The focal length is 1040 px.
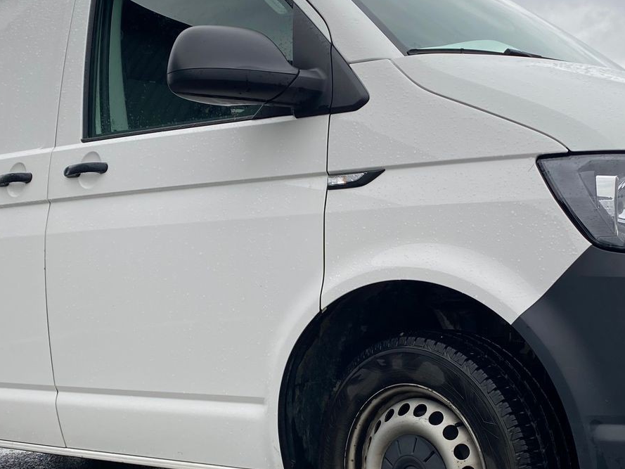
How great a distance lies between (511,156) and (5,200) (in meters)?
2.11

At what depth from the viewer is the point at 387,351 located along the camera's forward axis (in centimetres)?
276

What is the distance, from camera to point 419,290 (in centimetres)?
283

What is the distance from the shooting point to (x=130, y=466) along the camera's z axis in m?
5.78

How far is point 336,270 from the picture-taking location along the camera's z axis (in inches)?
113

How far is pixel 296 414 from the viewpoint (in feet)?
9.97

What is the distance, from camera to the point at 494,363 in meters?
2.56

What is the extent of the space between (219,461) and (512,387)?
106 cm

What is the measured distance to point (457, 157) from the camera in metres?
2.65

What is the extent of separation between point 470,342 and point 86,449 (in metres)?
1.61

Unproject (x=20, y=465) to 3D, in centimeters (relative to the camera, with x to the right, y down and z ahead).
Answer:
(-168, 133, 603)

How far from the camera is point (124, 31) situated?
12.2 ft

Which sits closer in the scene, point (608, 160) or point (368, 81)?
point (608, 160)

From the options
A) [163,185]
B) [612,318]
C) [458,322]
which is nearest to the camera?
[612,318]

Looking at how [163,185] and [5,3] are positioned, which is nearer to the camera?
[163,185]

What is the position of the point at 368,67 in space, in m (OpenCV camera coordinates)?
(0.16, -0.46, 2.89)

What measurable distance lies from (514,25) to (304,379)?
4.80ft

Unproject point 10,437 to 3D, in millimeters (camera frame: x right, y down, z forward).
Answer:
(-1130, 766, 3937)

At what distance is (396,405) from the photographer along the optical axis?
2.79 m

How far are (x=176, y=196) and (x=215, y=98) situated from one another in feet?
1.66

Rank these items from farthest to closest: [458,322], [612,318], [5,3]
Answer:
1. [5,3]
2. [458,322]
3. [612,318]

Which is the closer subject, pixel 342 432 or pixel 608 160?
pixel 608 160

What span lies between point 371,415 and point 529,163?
0.83m
